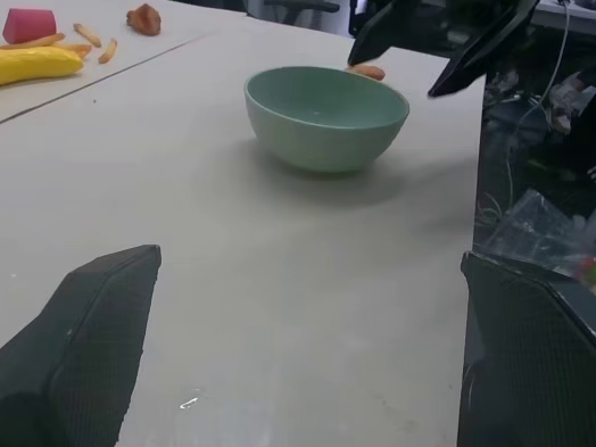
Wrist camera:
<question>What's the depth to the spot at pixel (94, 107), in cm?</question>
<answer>approximately 42.8 cm</answer>
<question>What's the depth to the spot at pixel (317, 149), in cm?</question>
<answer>approximately 32.4 cm</answer>
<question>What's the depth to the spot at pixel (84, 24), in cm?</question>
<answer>approximately 63.1 cm</answer>
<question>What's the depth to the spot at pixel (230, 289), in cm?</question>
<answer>approximately 25.3 cm</answer>
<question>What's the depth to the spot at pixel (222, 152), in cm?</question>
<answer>approximately 37.9 cm</answer>
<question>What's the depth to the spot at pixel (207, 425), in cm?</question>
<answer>approximately 18.8 cm</answer>
